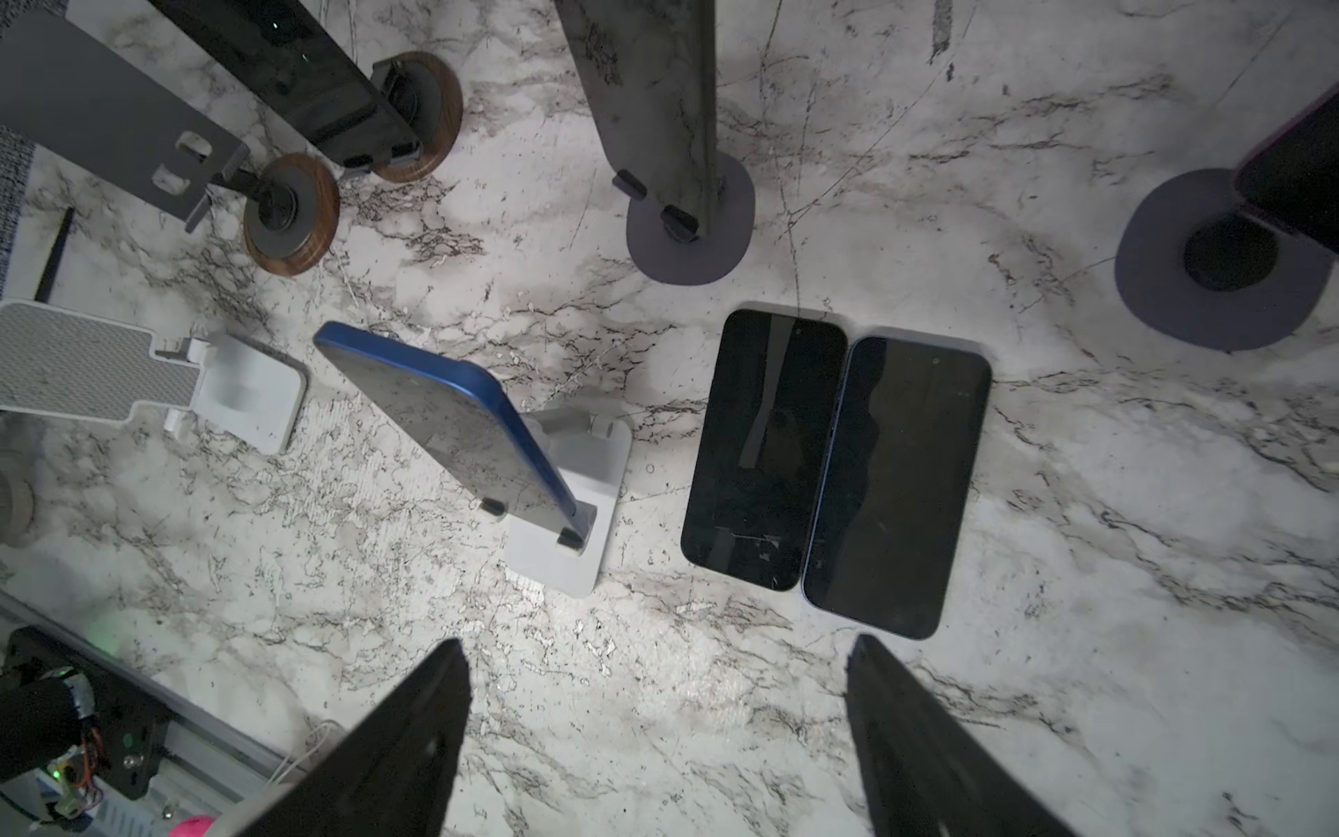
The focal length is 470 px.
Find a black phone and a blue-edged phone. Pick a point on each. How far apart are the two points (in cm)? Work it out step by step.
Black phone: pixel (778, 358), depth ≈ 27.2 cm
Blue-edged phone: pixel (443, 399), depth ≈ 14.6 cm
Difference in the image plane ≈ 14.0 cm
Depth difference = 27.2 − 14.6 = 12.6 cm
Straight-line distance = √(difference in the image plane² + depth difference²) = √(14.0² + 12.6²) = 18.8 cm
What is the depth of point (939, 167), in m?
0.27
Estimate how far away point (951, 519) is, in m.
0.25
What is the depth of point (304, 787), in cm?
6.1
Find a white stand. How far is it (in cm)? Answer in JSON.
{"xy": [569, 570], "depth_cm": 29.5}
